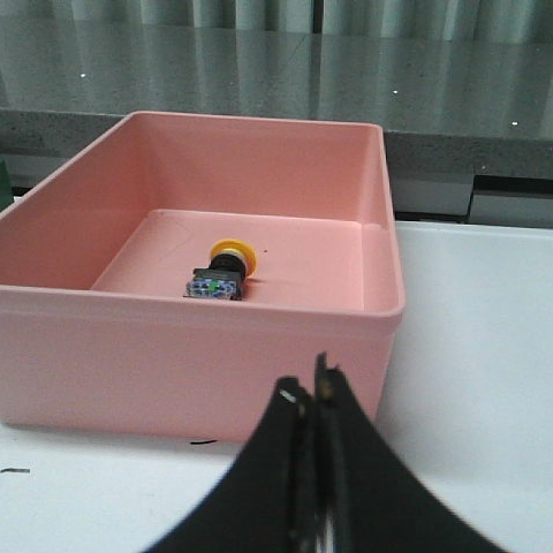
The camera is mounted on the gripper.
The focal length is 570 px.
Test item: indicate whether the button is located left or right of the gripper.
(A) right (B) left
B
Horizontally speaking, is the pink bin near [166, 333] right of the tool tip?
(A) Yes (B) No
B
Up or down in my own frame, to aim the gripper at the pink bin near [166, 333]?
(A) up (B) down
B
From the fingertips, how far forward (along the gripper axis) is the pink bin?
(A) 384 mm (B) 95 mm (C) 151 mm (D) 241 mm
C
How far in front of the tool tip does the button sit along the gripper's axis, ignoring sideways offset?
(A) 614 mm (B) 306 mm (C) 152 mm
B
